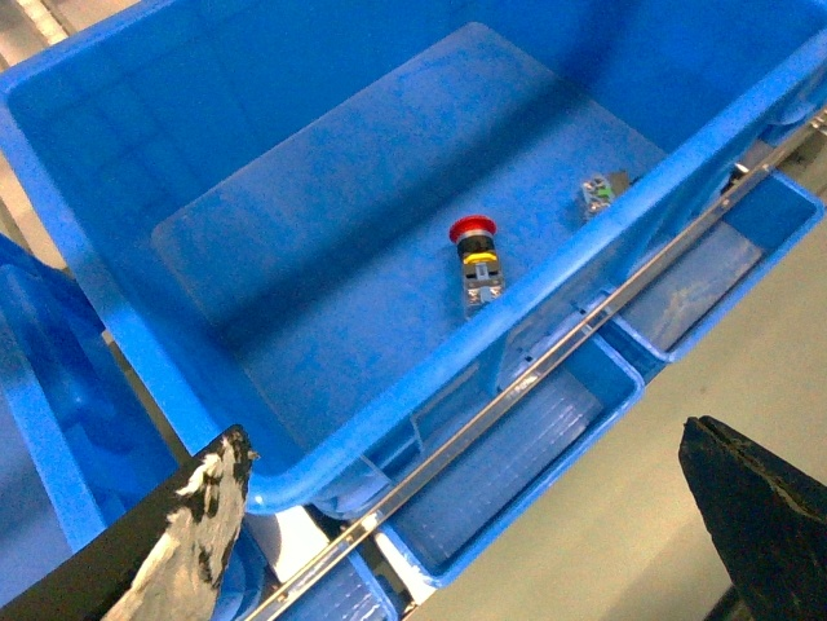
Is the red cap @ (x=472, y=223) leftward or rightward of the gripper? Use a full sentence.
Measured against the claw, the red cap @ (x=472, y=223) lies right.
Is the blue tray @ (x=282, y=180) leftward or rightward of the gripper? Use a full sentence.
Measured against the claw, the blue tray @ (x=282, y=180) lies left.
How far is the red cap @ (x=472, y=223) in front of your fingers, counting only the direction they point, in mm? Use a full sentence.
The red cap @ (x=472, y=223) lies ahead of the gripper tips, along the gripper axis, by 323 millimetres.
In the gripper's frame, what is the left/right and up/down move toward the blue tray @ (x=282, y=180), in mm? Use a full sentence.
The in-plane displacement from the gripper axis to the blue tray @ (x=282, y=180) amounts to 135 millimetres to the left and 59 millimetres down.
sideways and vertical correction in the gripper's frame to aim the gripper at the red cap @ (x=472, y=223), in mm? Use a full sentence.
Aligning the claw with the red cap @ (x=472, y=223) in the gripper's frame takes 31 millimetres to the right and 73 millimetres down.
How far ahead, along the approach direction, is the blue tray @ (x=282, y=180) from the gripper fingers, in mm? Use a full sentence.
The along-axis distance from the fingertips to the blue tray @ (x=282, y=180) works out to 400 millimetres.
